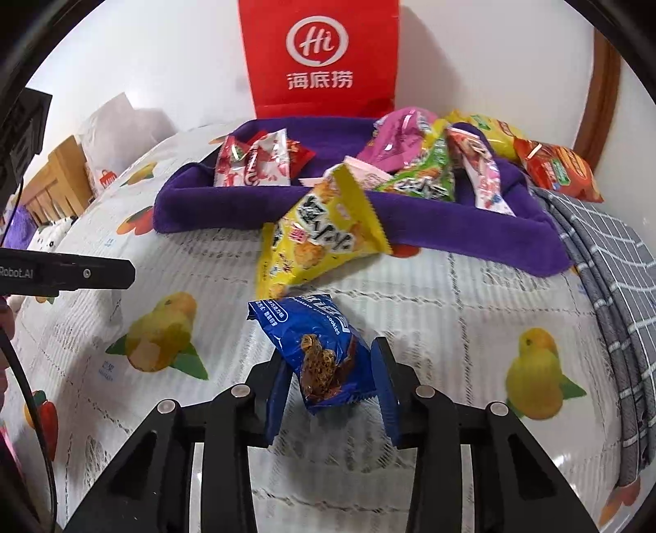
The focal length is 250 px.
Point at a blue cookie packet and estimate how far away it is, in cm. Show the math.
Location: (329, 358)
Edges: (284, 297), (353, 402)
Apparent span = sqrt((353 - 284)^2 + (402 - 297)^2) = 126 px
Physical span ≈ 5.6 cm
Depth = focal length * physical span / apparent span = 250 * 5.6 / 126 = 11.1 cm
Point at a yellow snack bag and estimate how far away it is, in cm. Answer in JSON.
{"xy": [499, 132], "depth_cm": 29.3}
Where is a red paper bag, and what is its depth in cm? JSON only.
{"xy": [304, 63], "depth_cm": 26.0}
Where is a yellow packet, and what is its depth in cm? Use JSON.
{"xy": [333, 226], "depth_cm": 13.5}
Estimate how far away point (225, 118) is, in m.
0.435
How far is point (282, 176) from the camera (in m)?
0.212
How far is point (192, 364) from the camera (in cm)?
12.1
